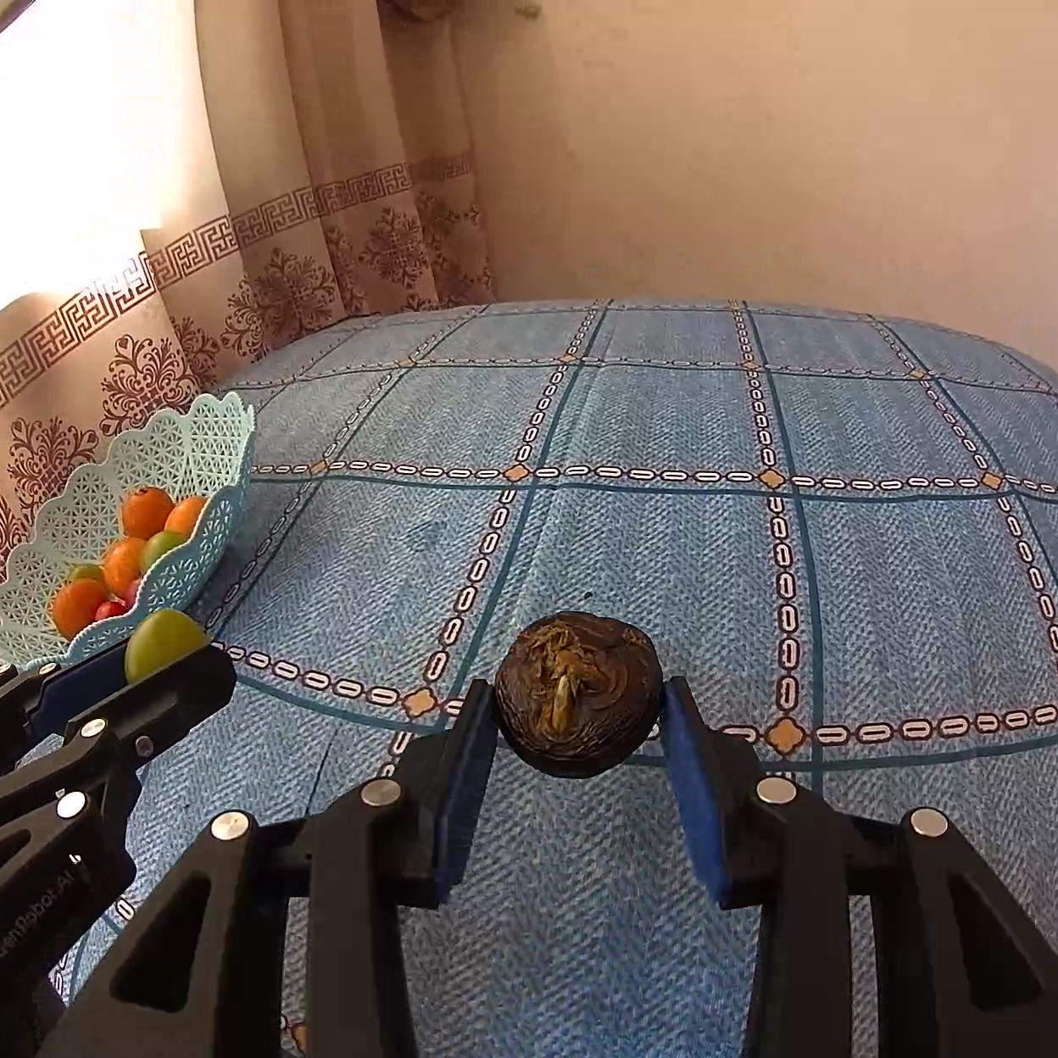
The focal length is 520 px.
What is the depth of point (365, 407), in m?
0.324
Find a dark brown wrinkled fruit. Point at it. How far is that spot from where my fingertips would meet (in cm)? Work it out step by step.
Where the fingertips would meet: pixel (584, 703), depth: about 12.9 cm
Dark brown wrinkled fruit: pixel (581, 679), depth: about 10.9 cm
Ahead = object depth - fingertip depth = 10.9 - 12.9 = -2.0 cm
Right of the fingertips: about -0.1 cm
Down from the fingertips: about -1.1 cm
Total distance = sqrt(ahead^2 + right^2 + down^2) = sqrt((-2.0)^2 + (-0.1)^2 + (-1.1)^2) = 2.3 cm
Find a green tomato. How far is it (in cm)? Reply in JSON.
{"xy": [166, 633], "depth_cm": 11.1}
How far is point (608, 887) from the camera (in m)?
0.129
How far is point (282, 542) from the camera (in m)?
0.244
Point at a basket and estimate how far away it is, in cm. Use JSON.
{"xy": [199, 449], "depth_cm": 28.1}
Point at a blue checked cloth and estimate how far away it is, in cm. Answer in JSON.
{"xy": [901, 564], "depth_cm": 19.6}
